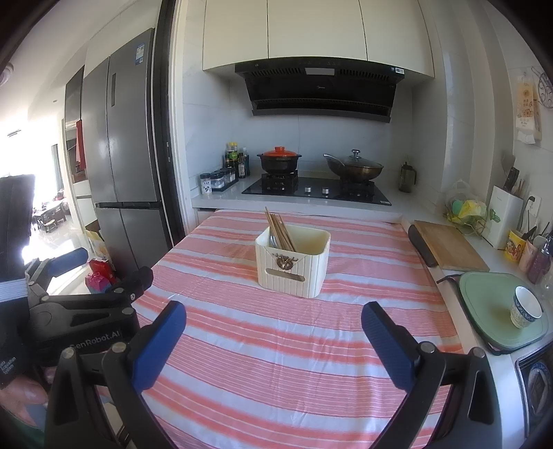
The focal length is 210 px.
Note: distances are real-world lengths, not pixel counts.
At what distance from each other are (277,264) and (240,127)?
1.240m

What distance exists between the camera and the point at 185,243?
28.67 inches

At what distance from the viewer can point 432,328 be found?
0.356 metres

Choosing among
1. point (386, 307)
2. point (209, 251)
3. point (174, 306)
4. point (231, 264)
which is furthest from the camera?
point (209, 251)

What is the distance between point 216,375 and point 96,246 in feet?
6.513

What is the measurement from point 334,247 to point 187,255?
1.603ft

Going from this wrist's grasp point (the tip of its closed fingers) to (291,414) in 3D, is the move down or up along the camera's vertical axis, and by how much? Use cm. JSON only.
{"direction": "down", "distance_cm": 23.9}

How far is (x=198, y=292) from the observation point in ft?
1.675

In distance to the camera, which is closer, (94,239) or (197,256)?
(197,256)

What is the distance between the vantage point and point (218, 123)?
1.180 meters

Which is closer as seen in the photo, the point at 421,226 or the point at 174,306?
the point at 174,306

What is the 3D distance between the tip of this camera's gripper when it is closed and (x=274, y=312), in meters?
0.352

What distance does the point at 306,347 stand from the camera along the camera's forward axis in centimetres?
37.1

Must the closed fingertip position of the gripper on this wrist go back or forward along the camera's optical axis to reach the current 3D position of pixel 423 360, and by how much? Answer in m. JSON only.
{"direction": "back", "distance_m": 0.077}

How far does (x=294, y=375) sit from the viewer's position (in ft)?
1.039

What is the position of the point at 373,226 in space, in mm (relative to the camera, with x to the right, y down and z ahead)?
(423, -52, 822)

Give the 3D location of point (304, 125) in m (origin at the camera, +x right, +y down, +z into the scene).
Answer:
(0.209, -0.751, 1.258)

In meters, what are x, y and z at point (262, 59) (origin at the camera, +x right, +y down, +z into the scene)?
(-0.051, -0.916, 0.794)

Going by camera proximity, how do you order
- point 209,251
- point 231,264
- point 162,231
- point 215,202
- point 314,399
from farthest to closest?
1. point 162,231
2. point 215,202
3. point 209,251
4. point 231,264
5. point 314,399

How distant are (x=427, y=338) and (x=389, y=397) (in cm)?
17.3

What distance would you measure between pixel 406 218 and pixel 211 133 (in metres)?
1.132

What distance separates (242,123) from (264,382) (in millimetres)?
1492

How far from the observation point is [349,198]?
0.970 metres

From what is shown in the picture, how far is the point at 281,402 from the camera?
26.8cm

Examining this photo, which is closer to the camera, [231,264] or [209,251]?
[231,264]

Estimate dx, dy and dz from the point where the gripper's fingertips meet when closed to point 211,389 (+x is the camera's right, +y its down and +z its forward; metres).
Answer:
(-0.106, 0.222, 0.156)

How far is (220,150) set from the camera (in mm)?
1259
